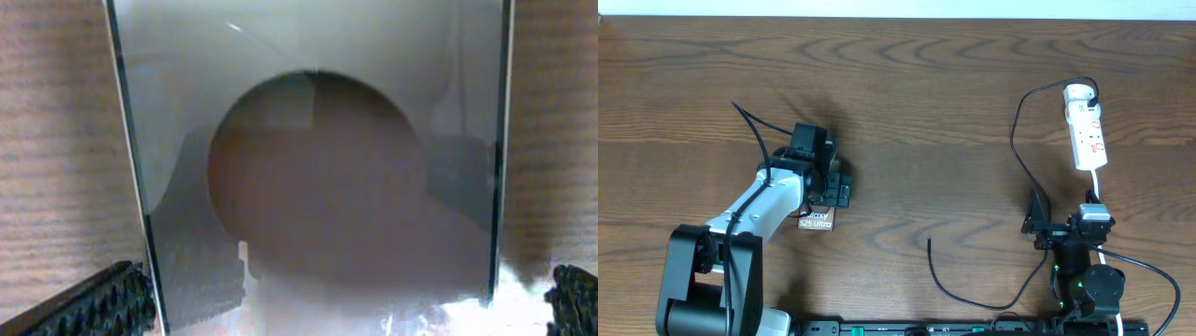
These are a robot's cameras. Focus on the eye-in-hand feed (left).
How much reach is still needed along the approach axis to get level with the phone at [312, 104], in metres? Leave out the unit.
0.005

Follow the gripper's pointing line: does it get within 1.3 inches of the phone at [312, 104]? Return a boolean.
false

